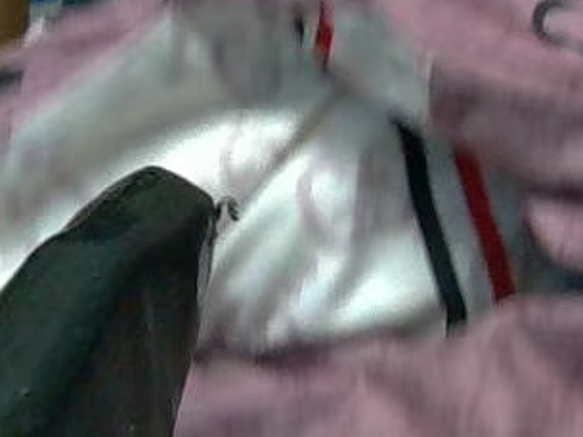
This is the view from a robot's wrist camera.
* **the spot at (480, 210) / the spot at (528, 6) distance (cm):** 14.9
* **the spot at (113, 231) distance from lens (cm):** 8.1
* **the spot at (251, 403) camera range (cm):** 20.6
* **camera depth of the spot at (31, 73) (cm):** 38.6
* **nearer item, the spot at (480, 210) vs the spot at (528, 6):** spot at (480, 210)
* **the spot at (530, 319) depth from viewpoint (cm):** 17.5
